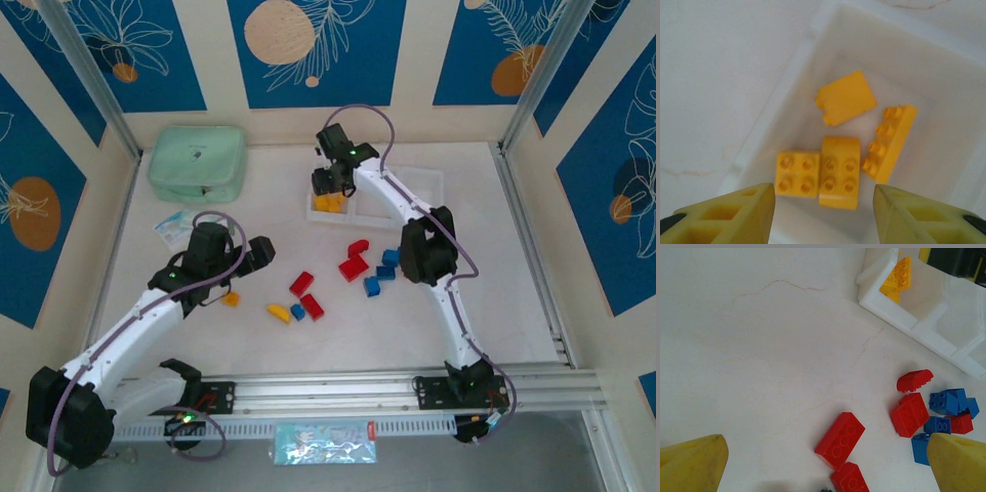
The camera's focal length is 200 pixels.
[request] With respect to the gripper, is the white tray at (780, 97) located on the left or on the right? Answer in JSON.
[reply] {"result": "left"}
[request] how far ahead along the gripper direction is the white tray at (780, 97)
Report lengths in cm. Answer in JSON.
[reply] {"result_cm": 3.8}
